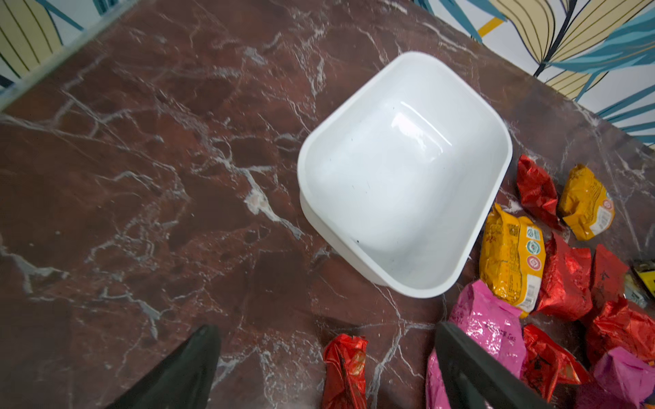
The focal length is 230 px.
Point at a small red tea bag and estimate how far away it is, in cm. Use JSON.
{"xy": [345, 372], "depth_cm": 17.6}
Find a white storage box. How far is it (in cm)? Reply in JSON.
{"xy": [403, 169], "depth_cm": 28.6}
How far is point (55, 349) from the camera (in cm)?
15.9
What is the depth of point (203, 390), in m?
0.084
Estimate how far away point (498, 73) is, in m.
0.427
